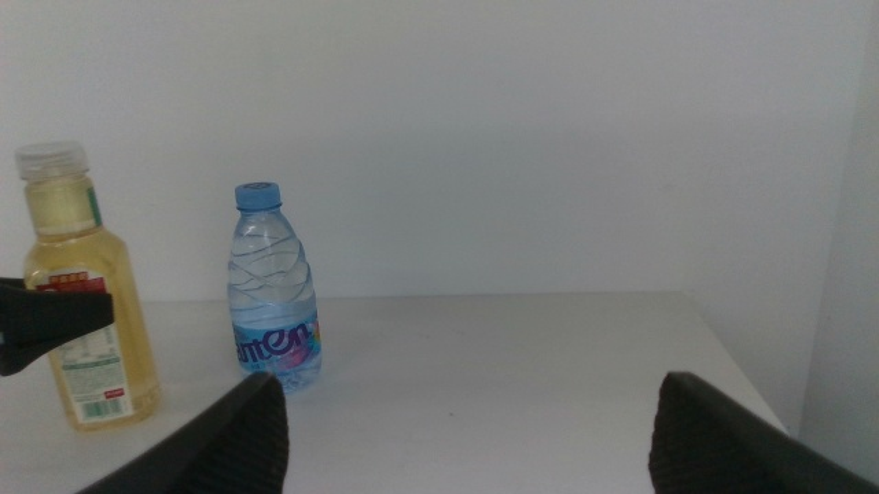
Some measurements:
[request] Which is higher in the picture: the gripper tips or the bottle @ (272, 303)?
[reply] The bottle @ (272, 303).
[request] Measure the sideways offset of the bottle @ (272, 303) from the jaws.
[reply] 5.3 in left.
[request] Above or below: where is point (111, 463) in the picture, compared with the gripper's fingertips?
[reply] Below.
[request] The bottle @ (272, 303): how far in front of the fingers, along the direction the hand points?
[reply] 12.7 in.
